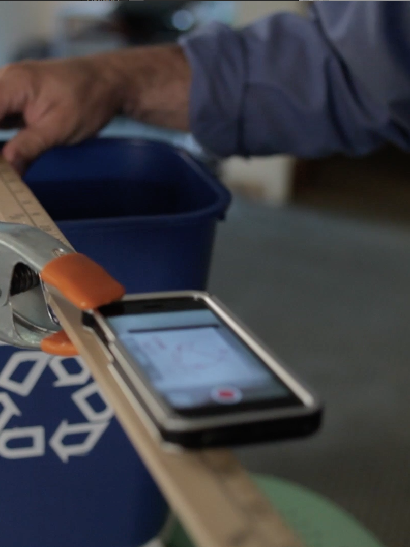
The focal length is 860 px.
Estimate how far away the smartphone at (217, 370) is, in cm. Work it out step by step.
Edges: (83, 315), (320, 424)
Actual size parallel to the image plane ~ 10.8 cm
Size in the image = sqrt((320 - 83)**2 + (424 - 315)**2) = 261 px
Distance from the camera = focal length * actual size / size in the image = 860 * 10.8 / 261 = 35.6 cm
